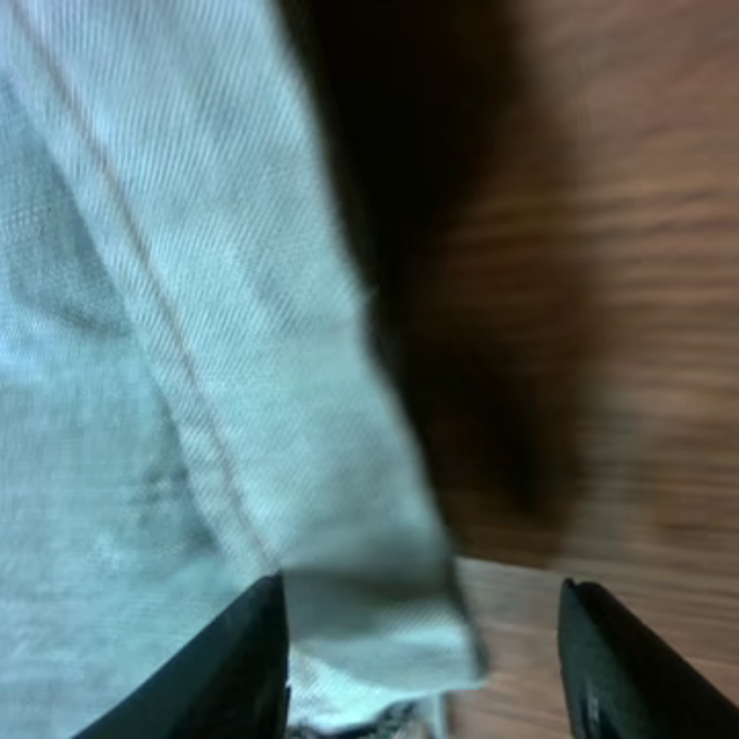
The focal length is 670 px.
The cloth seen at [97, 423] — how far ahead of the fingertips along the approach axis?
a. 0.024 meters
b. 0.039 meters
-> b.
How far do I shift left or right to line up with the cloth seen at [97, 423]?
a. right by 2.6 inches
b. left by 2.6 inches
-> b.
